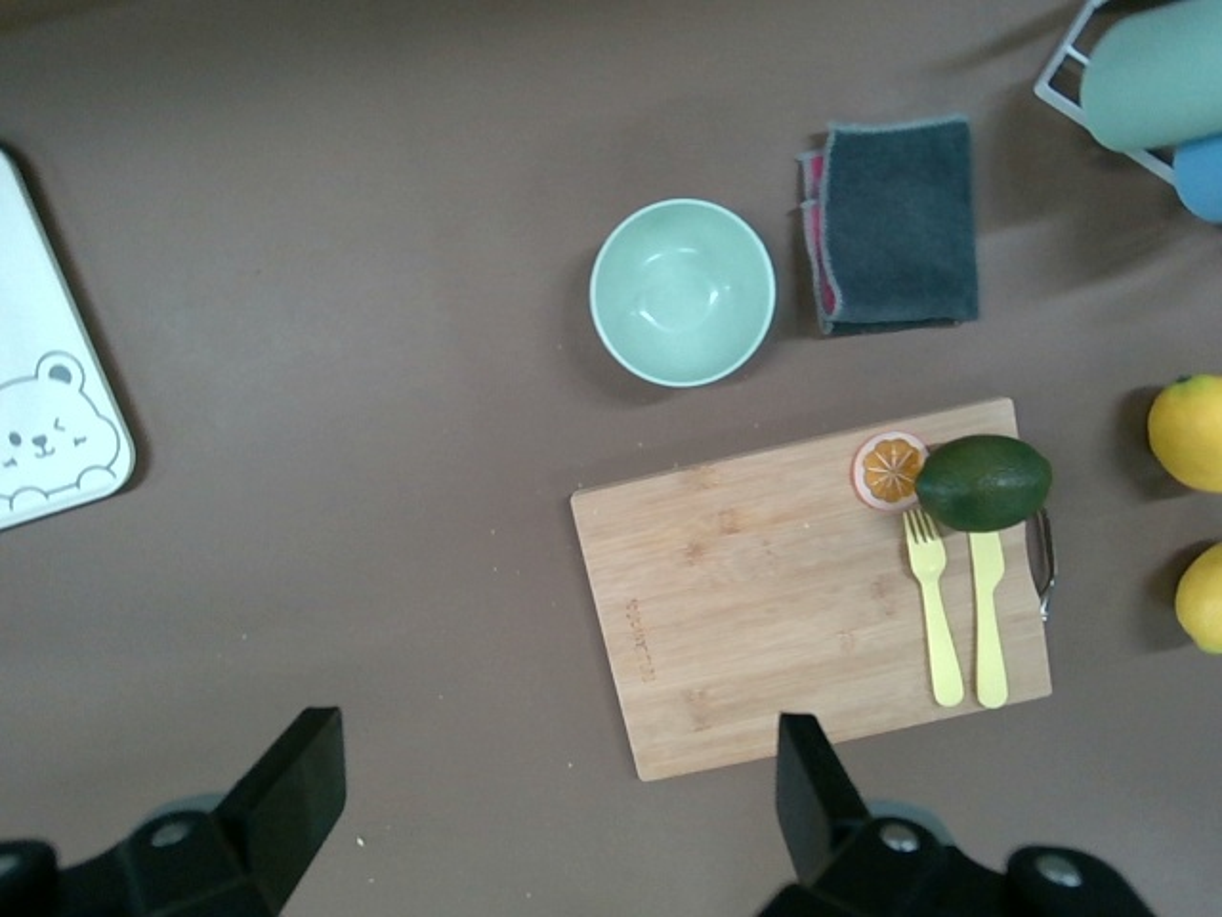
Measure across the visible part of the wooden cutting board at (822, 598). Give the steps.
Physical size: about 23.6 cm
Opposite edges: (790, 446), (852, 738)
Size in the image = sqrt((852 - 790)^2 + (738 - 446)^2) = 299 px
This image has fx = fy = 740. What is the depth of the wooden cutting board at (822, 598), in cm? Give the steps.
Distance from the camera = focal length * physical size / size in the image = 740 * 23.6 / 299 = 58.4 cm
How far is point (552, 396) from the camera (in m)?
0.547
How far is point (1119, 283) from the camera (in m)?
0.529
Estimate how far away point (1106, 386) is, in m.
0.540
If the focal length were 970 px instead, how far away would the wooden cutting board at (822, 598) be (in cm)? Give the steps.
Distance from the camera = focal length * physical size / size in the image = 970 * 23.6 / 299 = 76.6 cm
